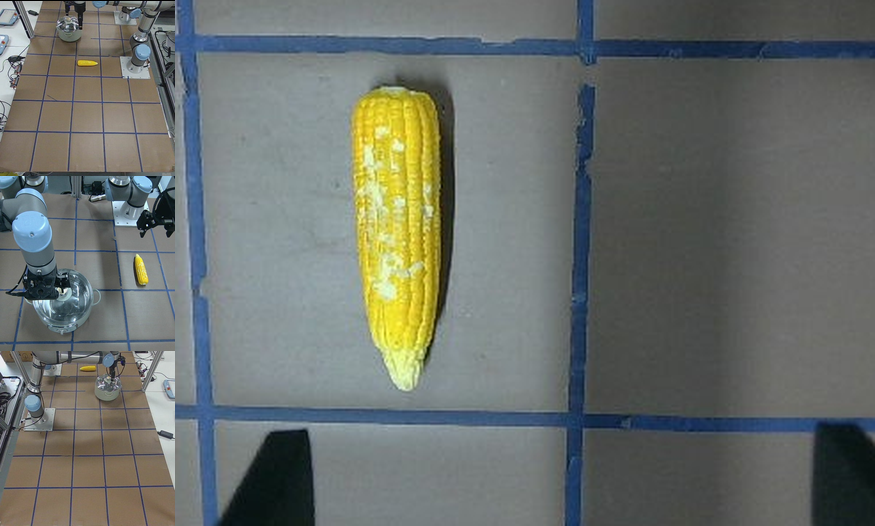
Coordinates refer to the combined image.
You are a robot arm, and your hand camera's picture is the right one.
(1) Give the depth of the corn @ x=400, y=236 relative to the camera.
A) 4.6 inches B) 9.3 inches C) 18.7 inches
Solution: C
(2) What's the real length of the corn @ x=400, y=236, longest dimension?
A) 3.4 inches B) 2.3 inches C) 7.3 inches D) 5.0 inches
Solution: C
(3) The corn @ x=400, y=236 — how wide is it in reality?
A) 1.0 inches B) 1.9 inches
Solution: B
